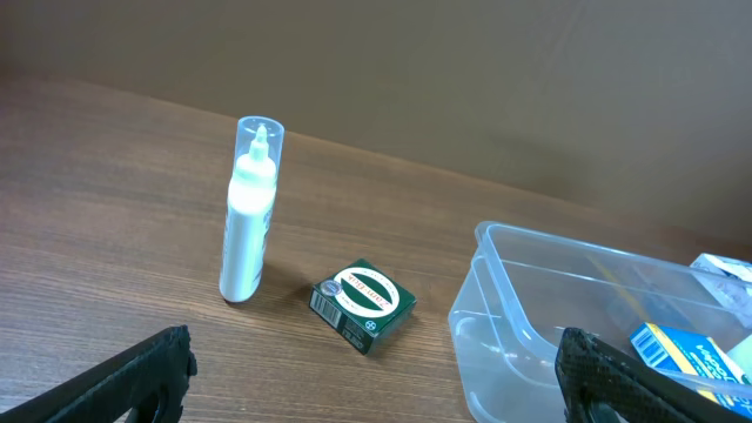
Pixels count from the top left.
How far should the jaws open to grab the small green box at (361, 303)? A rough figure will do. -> 0.07 meters
